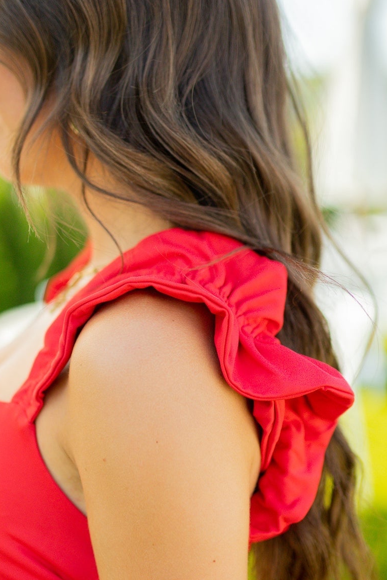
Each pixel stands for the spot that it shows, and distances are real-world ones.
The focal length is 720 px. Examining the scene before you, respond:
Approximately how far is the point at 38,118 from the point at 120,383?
44 centimetres

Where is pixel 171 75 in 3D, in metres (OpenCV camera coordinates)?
(-0.03, -0.27, 0.91)

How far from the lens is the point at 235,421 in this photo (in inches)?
29.0

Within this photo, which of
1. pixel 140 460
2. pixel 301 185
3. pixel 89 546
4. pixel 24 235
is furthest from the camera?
pixel 24 235

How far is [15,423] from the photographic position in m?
0.85

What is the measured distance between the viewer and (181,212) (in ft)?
2.96

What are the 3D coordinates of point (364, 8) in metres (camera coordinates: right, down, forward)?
(1.51, -2.48, 6.65)

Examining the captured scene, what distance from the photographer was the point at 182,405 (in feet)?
2.22

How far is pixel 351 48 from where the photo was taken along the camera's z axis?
6.73 metres

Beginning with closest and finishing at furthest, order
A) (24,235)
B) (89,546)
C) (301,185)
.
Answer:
(89,546) < (301,185) < (24,235)

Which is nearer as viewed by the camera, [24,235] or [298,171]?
[298,171]

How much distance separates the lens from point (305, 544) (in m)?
1.12

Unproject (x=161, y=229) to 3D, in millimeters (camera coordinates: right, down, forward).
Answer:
(-43, -79, 951)

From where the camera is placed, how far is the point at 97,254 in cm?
108

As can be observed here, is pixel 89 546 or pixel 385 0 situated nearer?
pixel 89 546

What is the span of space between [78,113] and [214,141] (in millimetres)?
180

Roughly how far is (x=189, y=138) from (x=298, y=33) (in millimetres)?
564

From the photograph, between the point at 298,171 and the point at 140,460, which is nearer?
the point at 140,460

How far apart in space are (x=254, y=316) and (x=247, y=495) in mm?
202

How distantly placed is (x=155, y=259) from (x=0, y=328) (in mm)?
3099

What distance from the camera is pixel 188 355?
28.4 inches

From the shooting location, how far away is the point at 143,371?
2.23ft

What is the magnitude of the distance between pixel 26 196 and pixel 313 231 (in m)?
0.45
